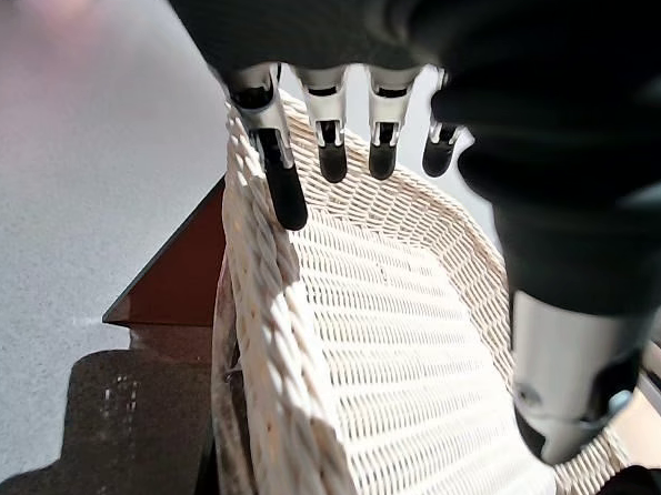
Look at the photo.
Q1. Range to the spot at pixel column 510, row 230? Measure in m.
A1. 0.062 m

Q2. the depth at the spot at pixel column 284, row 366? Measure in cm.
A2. 10.8 cm

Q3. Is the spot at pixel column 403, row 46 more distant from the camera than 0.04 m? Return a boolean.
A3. True

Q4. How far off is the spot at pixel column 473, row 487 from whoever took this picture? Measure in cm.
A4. 21.4 cm

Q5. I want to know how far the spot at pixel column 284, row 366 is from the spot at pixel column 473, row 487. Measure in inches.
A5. 7.5 in

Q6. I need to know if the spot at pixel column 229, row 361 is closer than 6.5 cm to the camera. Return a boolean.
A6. False

